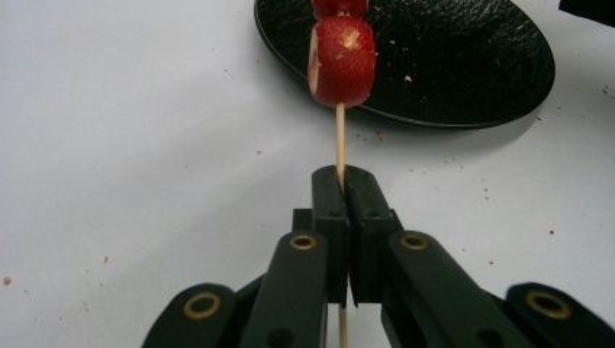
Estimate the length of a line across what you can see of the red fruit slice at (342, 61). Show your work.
Actual size ≈ 2.0 cm
Edges: (309, 61), (374, 61)
Size in the image = 374 − 309 = 65 px
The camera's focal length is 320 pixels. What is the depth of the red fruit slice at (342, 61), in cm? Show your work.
Depth = focal length × actual size ÷ size in the image = 320 × 2.0 ÷ 65 = 9.8 cm
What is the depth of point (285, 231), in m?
0.146
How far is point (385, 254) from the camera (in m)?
0.072
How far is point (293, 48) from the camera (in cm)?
19.4
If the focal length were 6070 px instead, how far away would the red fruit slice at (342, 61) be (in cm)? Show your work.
Depth = focal length × actual size ÷ size in the image = 6070 × 2.0 ÷ 65 = 186.8 cm
